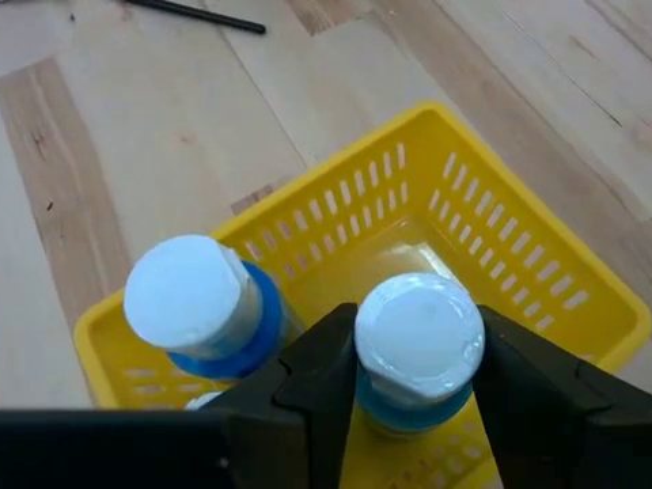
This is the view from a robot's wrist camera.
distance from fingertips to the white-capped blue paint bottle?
2.3 centimetres
